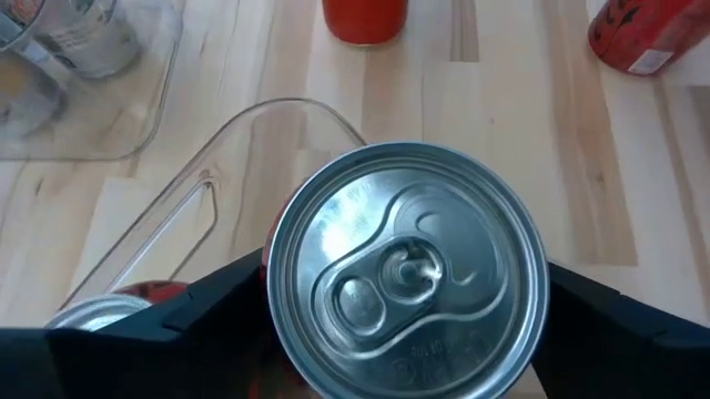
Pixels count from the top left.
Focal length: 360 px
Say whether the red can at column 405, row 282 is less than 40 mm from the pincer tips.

yes

